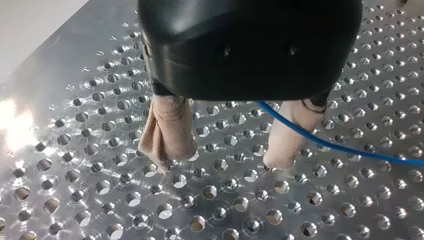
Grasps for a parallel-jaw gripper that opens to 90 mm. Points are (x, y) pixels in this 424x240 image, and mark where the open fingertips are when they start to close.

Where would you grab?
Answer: [[325, 128], [344, 181]]

